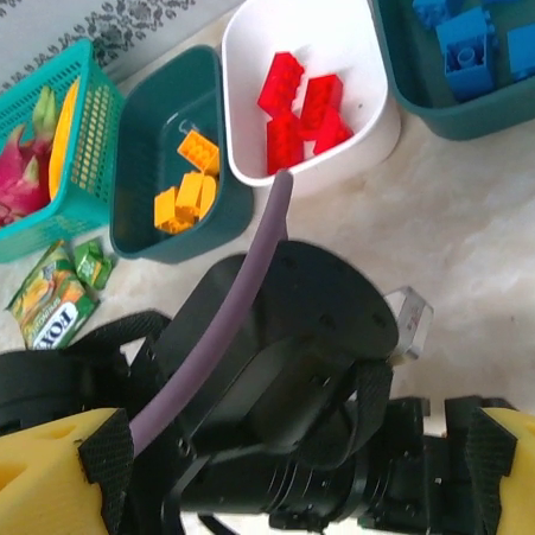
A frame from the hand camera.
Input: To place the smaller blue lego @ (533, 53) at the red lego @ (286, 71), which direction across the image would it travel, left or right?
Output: left
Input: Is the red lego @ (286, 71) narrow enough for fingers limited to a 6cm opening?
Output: Yes.
